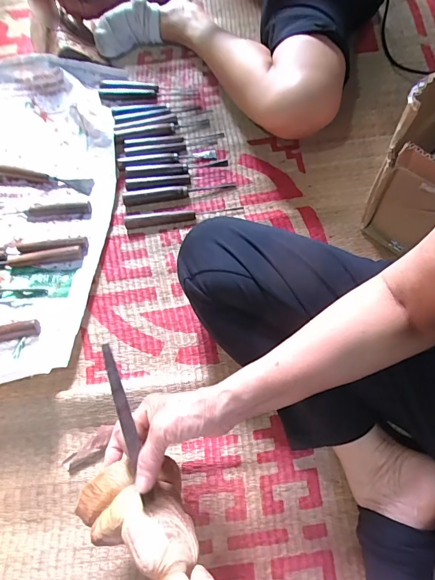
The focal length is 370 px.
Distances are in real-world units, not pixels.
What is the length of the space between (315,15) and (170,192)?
0.35m

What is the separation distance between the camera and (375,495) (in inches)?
15.98

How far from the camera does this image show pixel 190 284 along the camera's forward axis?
0.44 metres

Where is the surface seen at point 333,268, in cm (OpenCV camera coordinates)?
(13.1, -2.5, 41.7)

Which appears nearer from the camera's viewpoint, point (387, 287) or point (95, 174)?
point (387, 287)

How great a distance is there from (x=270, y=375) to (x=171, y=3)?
0.69 m

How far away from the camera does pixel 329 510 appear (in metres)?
0.44

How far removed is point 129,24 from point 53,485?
76.2cm

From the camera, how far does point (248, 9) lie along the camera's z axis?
74.0 centimetres

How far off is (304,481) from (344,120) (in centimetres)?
59.5

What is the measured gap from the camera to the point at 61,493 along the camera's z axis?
0.45m

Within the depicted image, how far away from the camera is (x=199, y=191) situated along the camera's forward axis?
2.029 feet

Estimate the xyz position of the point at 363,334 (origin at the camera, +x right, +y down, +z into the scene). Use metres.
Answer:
(0.134, 0.040, 0.336)

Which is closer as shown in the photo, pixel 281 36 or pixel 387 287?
pixel 387 287

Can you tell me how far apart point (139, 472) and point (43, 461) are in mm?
194

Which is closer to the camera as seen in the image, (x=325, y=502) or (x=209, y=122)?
(x=325, y=502)

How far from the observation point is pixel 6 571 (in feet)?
1.39

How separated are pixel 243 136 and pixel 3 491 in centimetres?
63.3

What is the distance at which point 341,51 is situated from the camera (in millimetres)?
548

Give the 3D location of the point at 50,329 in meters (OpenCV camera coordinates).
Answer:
(-0.239, 0.056, 0.529)

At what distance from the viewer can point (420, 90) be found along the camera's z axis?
0.40 meters

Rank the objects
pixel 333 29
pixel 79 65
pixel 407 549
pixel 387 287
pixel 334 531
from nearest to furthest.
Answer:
pixel 387 287 → pixel 407 549 → pixel 334 531 → pixel 333 29 → pixel 79 65

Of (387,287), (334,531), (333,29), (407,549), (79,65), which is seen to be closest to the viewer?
(387,287)
